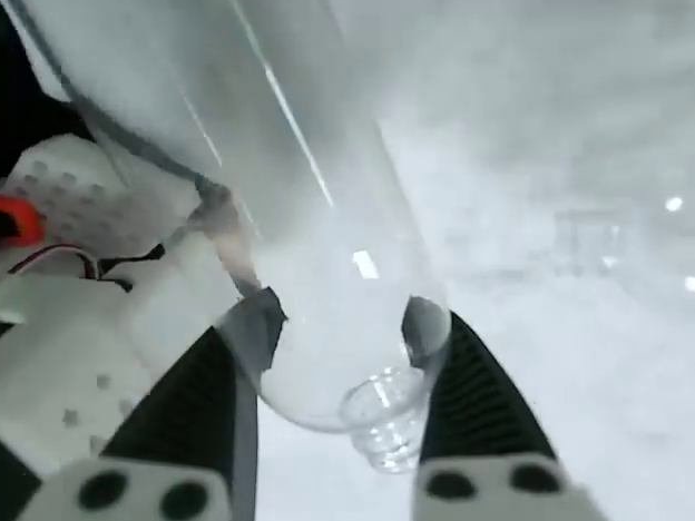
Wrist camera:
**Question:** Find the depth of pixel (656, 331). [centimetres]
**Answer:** around 17.0 cm

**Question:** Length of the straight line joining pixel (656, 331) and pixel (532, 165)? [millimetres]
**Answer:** around 73 mm

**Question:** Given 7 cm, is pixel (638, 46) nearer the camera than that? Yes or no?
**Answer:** no

